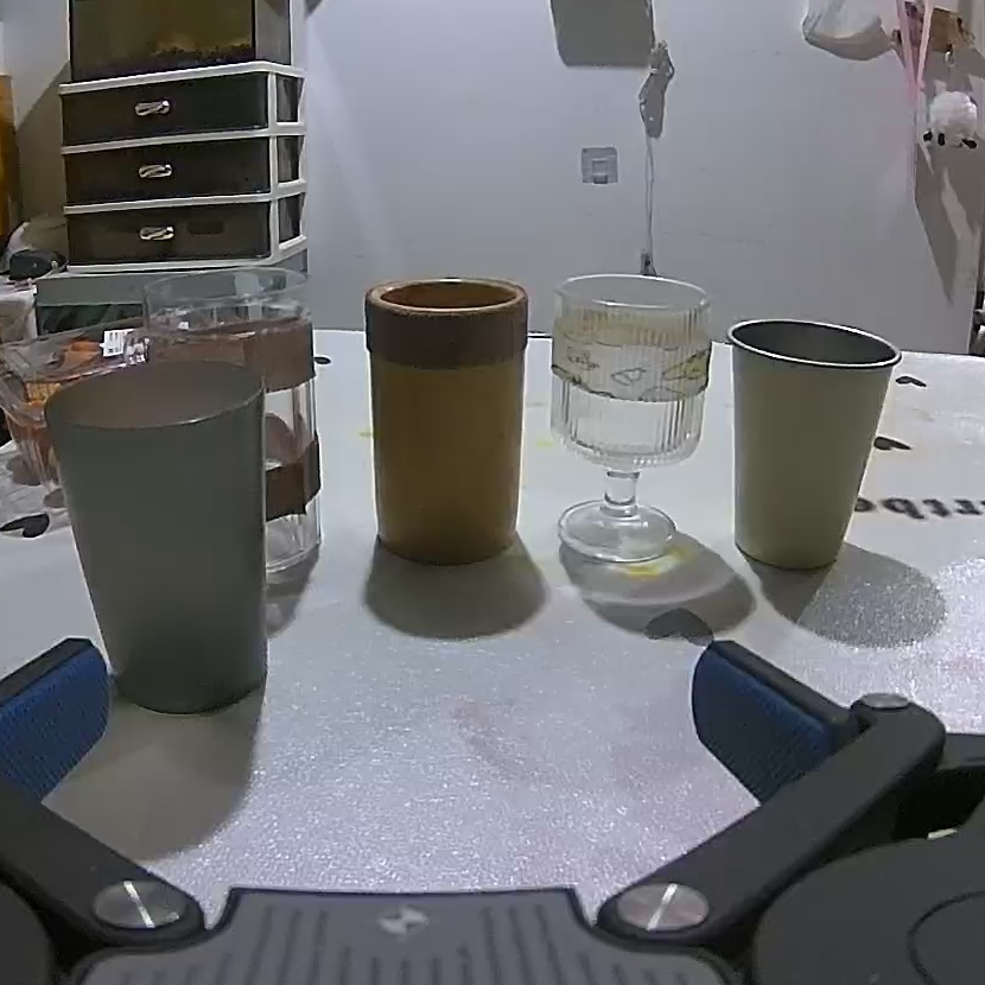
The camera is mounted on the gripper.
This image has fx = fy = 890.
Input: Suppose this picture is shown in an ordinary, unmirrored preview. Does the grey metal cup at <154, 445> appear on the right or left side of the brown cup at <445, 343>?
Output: left
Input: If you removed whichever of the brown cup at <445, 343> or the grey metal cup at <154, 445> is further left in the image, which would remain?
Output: the brown cup
